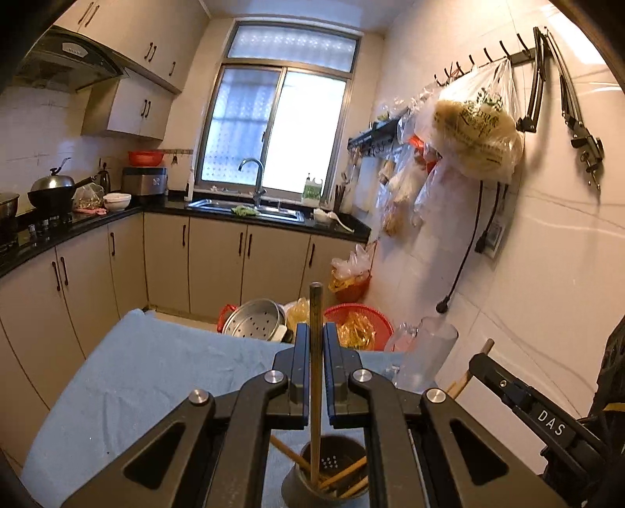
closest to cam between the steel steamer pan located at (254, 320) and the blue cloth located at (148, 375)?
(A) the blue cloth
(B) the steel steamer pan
A

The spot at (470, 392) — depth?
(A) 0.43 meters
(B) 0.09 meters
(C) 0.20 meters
A

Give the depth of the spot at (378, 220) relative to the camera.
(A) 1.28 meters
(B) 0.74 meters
A

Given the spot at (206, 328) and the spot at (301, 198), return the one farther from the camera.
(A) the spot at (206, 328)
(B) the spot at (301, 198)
B

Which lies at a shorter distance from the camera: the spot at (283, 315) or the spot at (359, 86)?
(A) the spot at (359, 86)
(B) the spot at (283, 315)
B

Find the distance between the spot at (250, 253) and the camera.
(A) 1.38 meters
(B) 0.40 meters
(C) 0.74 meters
A

